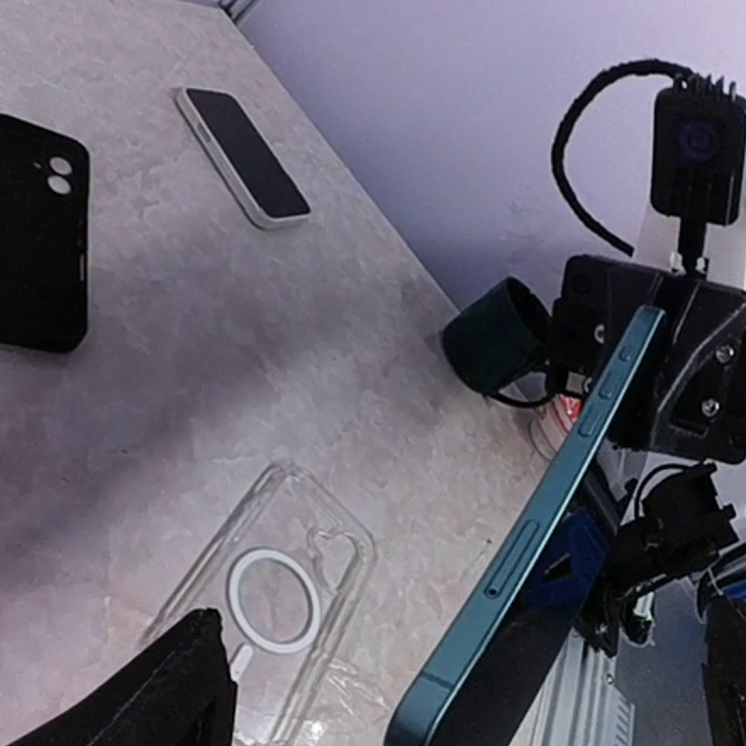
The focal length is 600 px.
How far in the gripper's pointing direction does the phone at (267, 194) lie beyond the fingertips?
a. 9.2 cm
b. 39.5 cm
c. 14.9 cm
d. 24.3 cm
b
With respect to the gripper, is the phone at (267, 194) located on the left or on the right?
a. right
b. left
b
